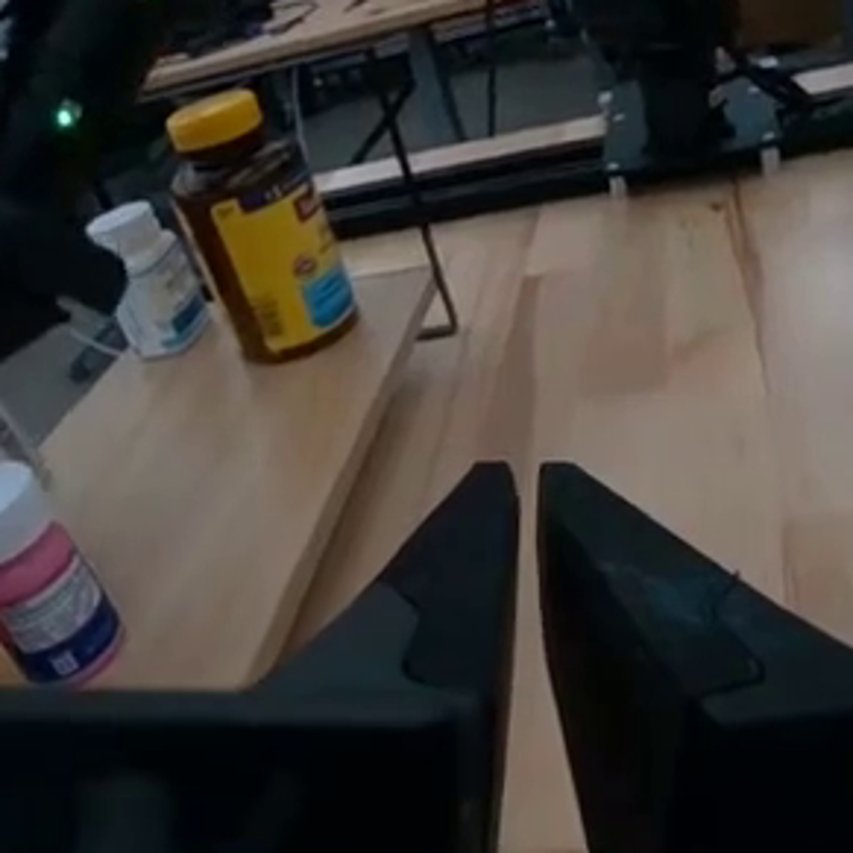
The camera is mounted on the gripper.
Would a gripper nudging the orange medicine bottle at pixel (247, 197) straight to the image's vertical midline push it left or right?
=> right
If the arm reached for the image centre instead of the orange medicine bottle at pixel (247, 197), which way would it be off from the orange medicine bottle at pixel (247, 197), right or left?
=> right
